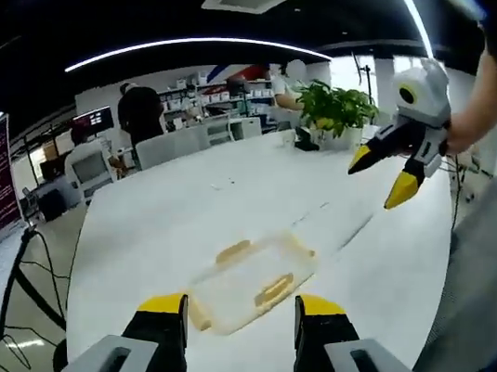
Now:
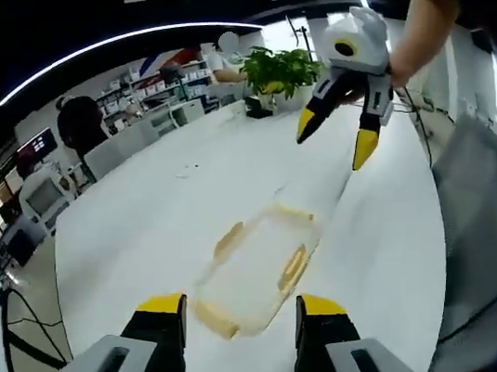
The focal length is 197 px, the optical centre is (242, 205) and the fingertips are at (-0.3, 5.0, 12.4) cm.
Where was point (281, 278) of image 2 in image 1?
[258, 296]
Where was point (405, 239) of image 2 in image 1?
[397, 295]
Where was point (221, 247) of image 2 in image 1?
[225, 255]
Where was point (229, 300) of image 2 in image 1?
[214, 302]
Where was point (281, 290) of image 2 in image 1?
[258, 306]
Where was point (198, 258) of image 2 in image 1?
[201, 259]
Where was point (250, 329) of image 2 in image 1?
[221, 330]
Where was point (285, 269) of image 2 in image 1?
[265, 289]
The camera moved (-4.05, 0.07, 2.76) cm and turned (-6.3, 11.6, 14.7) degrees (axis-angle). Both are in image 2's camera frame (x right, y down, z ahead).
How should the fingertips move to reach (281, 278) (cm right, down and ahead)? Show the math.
Same point in image 1: (258, 296)
Lens distortion: small
Without the rotation = (258, 296) rotated by (6.3, -11.6, -14.7) degrees = (237, 269)
Parallax in x = 237 - 281 = -44 px
Pixels from centre = 237 - 242 = -5 px
Depth = (focal length * move right - pixels from centre * move ahead) / parallax = (197 * (-4.05) - (-5) * 2.76) / (-44) = (-797.85 - (-13.8)) / (-44) = -784.05 / (-44) = 17.8 cm
Right of the camera: about 3.7 cm
Down from the camera: about 7.1 cm
Offset = (right, down, depth) - fingertips = (3.7, 7.1, 17.8) - (-0.3, 5.0, 12.4) = (4.0, 2.1, 5.4) cm
Between the fingers? no
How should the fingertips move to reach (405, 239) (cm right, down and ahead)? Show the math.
Same point in image 1: (397, 295)
Lens distortion: significant, but it mostly cancels in the depth
Without the rotation = (397, 295) rotated by (6.3, -11.6, -14.7) degrees = (349, 230)
Parallax in x = 349 - 405 = -56 px
Pixels from centre = 349 - 242 = 107 px
Depth = (focal length * move right - pixels from centre * move ahead) / parallax = (197 * (-4.05) - 107 * 2.76) / (-56) = (-797.85 - 295.32) / (-56) = -1093.17 / (-56) = 19.5 cm
Right of the camera: about 22.0 cm
Down from the camera: about 4.6 cm
Offset = (right, down, depth) - fingertips = (22.0, 4.6, 19.5) - (-0.3, 5.0, 12.4) = (22.3, -0.4, 7.1) cm
Between the fingers? no
